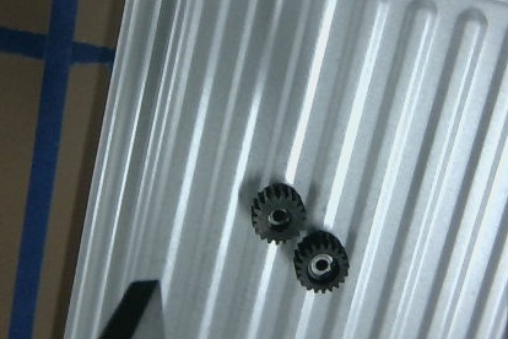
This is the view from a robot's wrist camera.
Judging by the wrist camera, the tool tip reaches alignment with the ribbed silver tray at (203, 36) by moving up.
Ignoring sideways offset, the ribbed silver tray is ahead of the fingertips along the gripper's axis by 7.1 centimeters.
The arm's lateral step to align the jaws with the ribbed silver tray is 4.6 centimeters left.
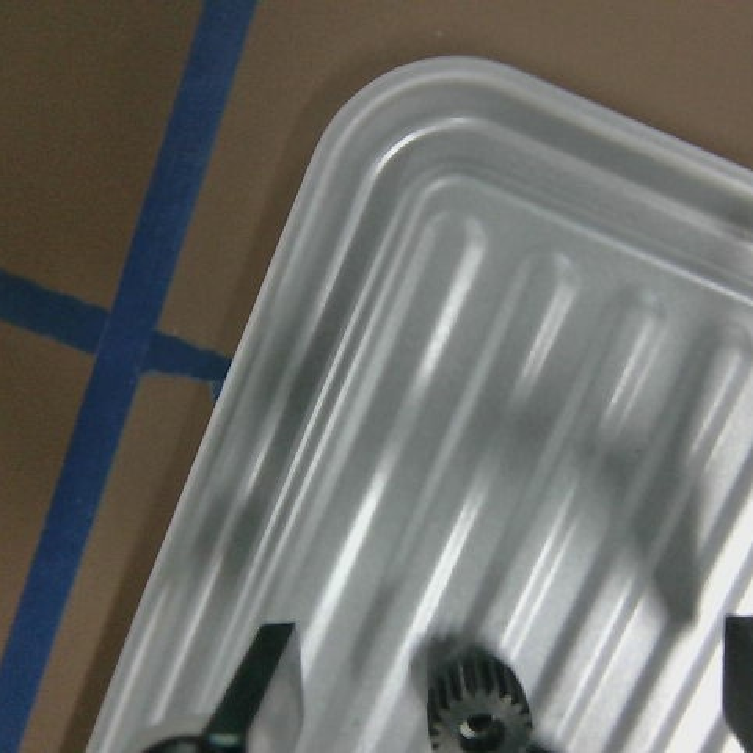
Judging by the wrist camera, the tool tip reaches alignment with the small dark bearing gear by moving down.
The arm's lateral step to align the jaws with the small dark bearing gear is 0.8 centimeters left.
